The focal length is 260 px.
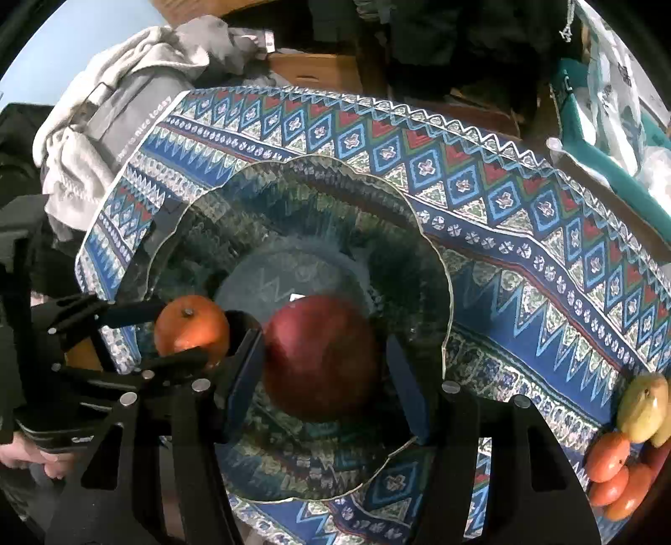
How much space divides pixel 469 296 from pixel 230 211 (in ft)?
0.698

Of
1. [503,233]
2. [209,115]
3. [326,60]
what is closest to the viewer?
[503,233]

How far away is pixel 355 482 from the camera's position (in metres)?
0.126

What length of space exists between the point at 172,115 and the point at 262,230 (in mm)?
300

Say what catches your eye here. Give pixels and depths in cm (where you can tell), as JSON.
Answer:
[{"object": "bowl", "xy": [436, 268], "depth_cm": 12.3}, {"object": "apple", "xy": [320, 356]}]

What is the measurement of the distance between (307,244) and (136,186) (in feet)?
1.062

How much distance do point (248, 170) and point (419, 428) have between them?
207mm

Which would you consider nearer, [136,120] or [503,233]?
[503,233]

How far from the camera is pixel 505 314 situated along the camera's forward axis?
126 mm

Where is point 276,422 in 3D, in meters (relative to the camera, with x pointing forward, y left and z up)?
(0.172, 0.037, -0.116)

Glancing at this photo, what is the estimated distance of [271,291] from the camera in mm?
210

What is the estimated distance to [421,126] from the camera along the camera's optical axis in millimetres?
190

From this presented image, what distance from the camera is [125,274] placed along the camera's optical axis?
0.263m

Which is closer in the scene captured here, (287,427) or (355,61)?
(287,427)

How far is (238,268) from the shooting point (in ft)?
0.752

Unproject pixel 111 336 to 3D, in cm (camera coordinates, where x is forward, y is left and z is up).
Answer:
(23.1, 26.3, -8.1)

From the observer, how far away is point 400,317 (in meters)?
0.159

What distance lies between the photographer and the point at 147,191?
0.307 metres
